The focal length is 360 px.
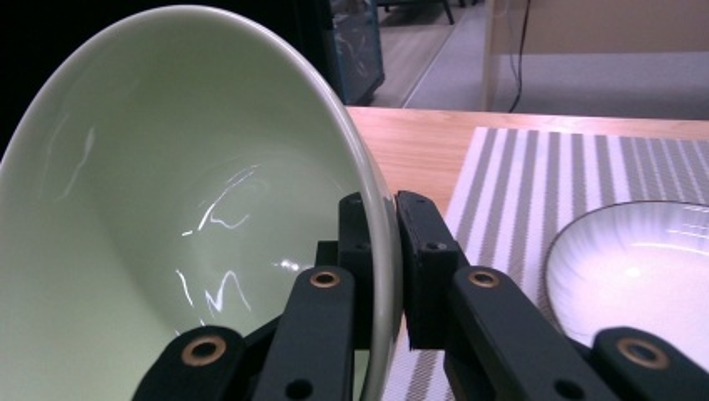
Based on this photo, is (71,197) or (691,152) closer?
(71,197)

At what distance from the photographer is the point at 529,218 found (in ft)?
1.056

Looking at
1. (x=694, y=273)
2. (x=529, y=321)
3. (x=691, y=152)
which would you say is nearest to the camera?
(x=529, y=321)

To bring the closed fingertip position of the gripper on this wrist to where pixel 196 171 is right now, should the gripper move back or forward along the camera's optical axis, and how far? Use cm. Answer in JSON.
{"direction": "forward", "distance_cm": 5.8}

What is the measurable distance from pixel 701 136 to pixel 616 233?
21.2cm

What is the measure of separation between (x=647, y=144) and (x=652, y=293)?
0.205 m

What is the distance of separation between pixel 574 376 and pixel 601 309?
242 millimetres

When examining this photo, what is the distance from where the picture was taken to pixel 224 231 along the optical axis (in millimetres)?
170

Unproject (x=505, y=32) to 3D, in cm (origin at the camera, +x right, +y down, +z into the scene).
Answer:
(58.2, -64.1, 138.1)

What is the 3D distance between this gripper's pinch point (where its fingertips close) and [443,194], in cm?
26.7

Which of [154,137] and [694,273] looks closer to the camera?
[154,137]

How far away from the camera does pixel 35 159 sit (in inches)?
5.55

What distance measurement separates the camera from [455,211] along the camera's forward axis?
0.345 m

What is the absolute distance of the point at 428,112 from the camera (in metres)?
0.503

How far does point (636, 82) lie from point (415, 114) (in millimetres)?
1846

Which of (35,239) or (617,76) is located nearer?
(35,239)

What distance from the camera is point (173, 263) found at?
172mm

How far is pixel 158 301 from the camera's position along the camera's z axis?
6.71 inches

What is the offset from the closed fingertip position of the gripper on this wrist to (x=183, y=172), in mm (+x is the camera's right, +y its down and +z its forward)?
(-89, -19, 58)

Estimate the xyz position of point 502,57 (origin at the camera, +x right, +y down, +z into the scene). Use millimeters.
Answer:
(643, -616, 1562)

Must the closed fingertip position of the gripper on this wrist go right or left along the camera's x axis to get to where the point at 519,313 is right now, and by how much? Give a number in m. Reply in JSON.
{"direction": "right", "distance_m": 0.019}

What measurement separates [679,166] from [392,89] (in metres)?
1.883

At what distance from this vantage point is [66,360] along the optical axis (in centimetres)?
13.9

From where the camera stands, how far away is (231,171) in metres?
0.168

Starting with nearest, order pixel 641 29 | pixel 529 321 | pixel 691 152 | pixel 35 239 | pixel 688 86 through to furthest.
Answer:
1. pixel 529 321
2. pixel 35 239
3. pixel 691 152
4. pixel 641 29
5. pixel 688 86

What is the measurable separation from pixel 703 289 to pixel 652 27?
53.53 inches

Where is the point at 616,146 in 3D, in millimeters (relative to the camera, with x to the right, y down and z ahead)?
(277, -57, 381)
